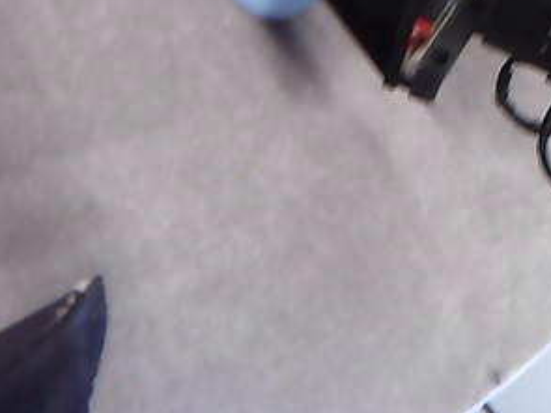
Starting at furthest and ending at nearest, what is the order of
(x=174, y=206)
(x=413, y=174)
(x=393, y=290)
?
1. (x=413, y=174)
2. (x=393, y=290)
3. (x=174, y=206)

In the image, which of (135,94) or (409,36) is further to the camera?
(135,94)

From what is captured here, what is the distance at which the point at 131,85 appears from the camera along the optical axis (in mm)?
367

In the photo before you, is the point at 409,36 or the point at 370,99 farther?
the point at 370,99

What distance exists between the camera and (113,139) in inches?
13.95

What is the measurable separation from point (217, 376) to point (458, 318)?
132mm

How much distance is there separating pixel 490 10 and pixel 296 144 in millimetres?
113

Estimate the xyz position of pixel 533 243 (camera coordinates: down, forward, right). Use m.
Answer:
(0.021, 0.456, 0.141)

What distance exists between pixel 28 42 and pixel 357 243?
0.167 metres

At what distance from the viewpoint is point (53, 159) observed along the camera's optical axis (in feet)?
1.111

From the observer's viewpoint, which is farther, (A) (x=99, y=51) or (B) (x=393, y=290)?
(B) (x=393, y=290)

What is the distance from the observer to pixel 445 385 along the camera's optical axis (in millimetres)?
392

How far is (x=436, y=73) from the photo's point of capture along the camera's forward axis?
0.339 m

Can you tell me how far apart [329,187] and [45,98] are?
13.2cm

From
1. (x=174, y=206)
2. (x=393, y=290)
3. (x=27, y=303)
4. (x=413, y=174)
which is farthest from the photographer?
(x=413, y=174)

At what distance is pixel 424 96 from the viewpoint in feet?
1.141

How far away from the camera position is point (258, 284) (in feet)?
1.194

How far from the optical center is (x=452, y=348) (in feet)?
1.323

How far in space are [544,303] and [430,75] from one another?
0.551 ft

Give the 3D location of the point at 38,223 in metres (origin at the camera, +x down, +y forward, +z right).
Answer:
(0.006, 0.328, -0.087)

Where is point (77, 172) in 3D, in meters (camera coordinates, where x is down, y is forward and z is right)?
(-0.014, 0.342, -0.077)

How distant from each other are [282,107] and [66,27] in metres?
0.103

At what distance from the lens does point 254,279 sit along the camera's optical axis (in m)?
0.363
